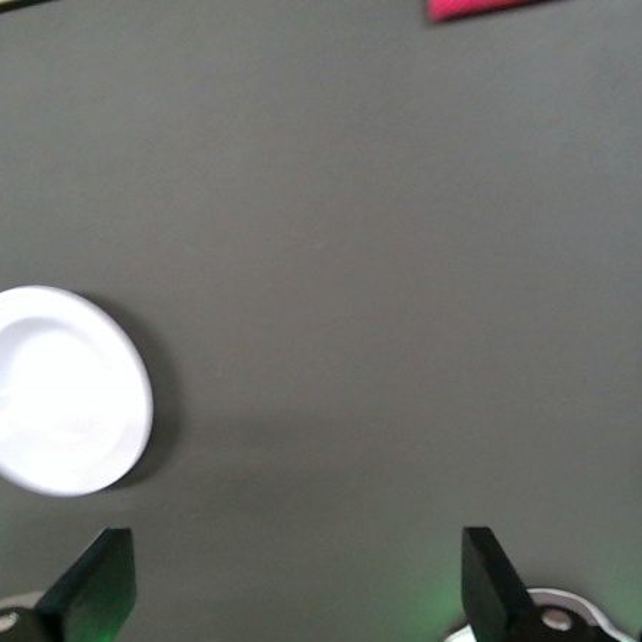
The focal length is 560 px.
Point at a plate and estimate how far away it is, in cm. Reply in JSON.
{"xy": [48, 383], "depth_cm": 59.5}
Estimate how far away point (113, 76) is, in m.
0.51
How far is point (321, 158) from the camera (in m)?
0.49
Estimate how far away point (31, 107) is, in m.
0.53
